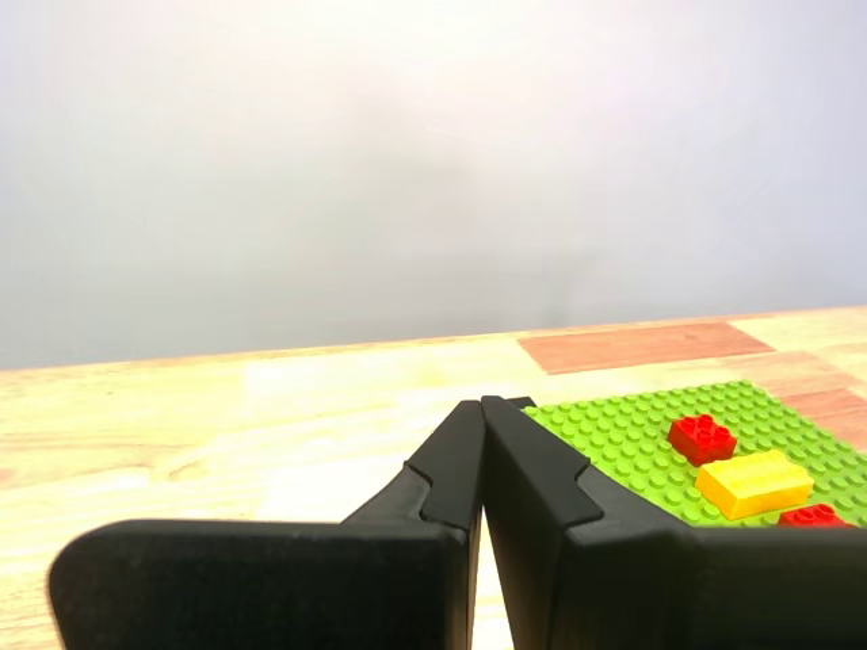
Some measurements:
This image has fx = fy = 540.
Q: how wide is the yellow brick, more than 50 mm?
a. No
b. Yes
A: a. No
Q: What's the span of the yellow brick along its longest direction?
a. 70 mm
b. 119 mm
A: a. 70 mm
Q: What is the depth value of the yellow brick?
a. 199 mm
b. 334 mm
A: b. 334 mm
